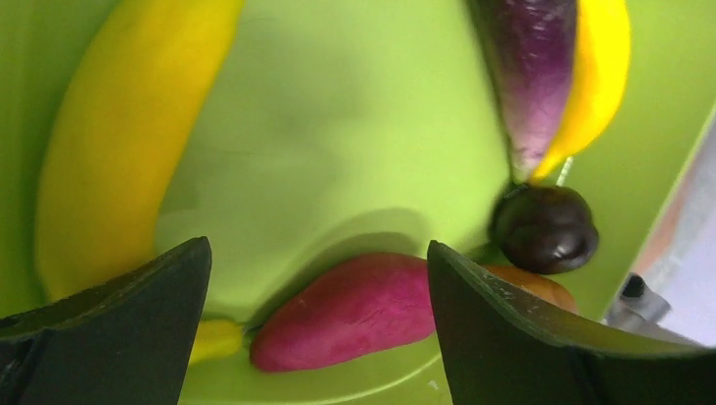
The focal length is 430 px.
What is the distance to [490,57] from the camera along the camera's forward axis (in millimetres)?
213

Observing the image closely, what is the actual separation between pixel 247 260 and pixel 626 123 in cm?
25.6

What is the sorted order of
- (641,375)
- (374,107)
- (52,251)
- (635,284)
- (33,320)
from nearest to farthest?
(641,375)
(33,320)
(52,251)
(374,107)
(635,284)

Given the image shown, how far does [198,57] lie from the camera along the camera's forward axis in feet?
0.36

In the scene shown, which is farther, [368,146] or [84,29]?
[368,146]

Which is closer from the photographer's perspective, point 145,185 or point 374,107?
point 145,185

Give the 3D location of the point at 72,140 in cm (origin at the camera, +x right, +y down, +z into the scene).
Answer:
(-7.2, -1.6, 10.3)

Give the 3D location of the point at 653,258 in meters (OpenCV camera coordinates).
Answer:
(0.409, 0.077, 0.606)

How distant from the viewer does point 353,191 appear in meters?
0.21

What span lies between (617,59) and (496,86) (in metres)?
0.07

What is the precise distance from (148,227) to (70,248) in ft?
0.07

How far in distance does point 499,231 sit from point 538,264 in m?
0.03

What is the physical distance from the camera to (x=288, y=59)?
0.514 feet

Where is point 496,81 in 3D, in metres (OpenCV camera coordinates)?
(0.072, -0.063, 0.224)

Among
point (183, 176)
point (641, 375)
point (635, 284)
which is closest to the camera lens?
point (641, 375)

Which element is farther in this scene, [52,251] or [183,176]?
[183,176]

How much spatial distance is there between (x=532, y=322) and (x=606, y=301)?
0.24 metres

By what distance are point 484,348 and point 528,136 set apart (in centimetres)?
17.3

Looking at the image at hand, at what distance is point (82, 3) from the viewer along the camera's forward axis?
10.7 cm

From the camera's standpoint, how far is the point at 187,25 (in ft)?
0.35

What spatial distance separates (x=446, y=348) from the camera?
125 mm

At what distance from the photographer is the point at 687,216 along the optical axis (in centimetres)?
68.3

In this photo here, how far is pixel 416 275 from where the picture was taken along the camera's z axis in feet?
0.70
